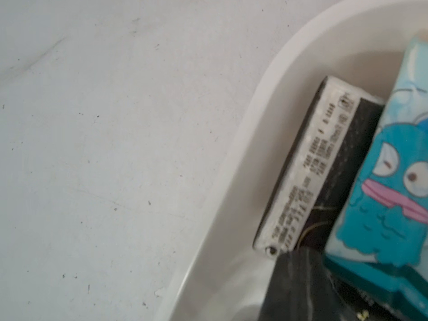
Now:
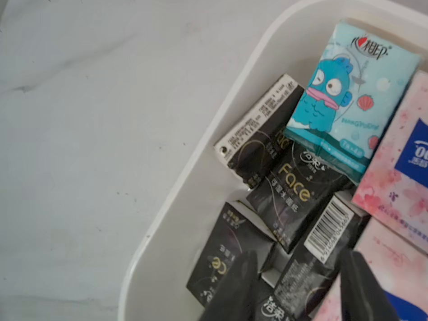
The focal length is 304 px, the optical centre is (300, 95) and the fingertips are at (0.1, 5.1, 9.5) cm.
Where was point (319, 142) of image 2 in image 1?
[397, 287]
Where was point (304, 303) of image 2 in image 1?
out of view
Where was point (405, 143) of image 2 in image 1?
out of view
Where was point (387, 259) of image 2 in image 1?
out of view
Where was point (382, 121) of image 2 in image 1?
out of view
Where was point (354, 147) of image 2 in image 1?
out of view
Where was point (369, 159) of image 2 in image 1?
out of view
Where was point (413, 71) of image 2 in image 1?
out of view
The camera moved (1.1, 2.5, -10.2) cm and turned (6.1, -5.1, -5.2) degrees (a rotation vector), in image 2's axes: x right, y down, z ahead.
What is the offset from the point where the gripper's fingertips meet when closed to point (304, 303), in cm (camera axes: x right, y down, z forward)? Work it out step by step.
Match in image 1: out of view, so can't triangulate
Depth ≈ 16.6 cm
Right of the camera ≈ 0.2 cm
Down from the camera ≈ 10.6 cm
From the fingertips = (right, down, depth) - fingertips = (0.2, 10.6, 16.6) - (0.1, 5.1, 9.5) = (0.1, 5.5, 7.1) cm
Would closing now pinch that exact spot? no
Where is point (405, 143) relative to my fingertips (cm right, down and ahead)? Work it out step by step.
Match in image 1: out of view, so can't triangulate
Depth ≈ 15.6 cm
Right of the camera ≈ 5.4 cm
Down from the camera ≈ 2.3 cm
From the fingertips = (right, down, depth) - fingertips = (5.4, 2.3, 15.6) - (0.1, 5.1, 9.5) = (5.3, -2.8, 6.1) cm
Would closing now pinch that exact spot? no
